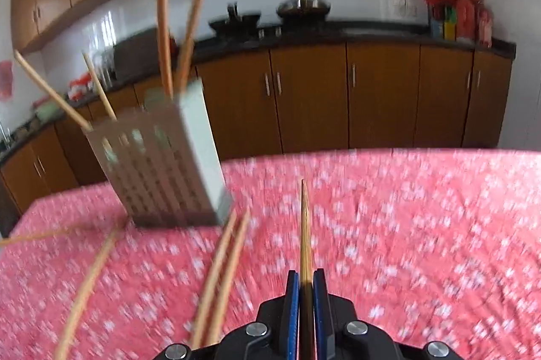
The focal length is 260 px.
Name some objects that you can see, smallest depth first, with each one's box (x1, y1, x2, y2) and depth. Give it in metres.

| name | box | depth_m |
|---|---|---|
| brown wooden cabinet | [88, 85, 139, 122] | 1.068 |
| brown wooden cabinet | [463, 52, 512, 148] | 1.129 |
| brown wooden cabinet | [414, 46, 473, 148] | 1.162 |
| brown wooden cabinet | [197, 52, 282, 160] | 1.166 |
| brown wooden cabinet | [347, 43, 420, 148] | 1.186 |
| brown wooden cabinet | [271, 44, 348, 154] | 1.193 |

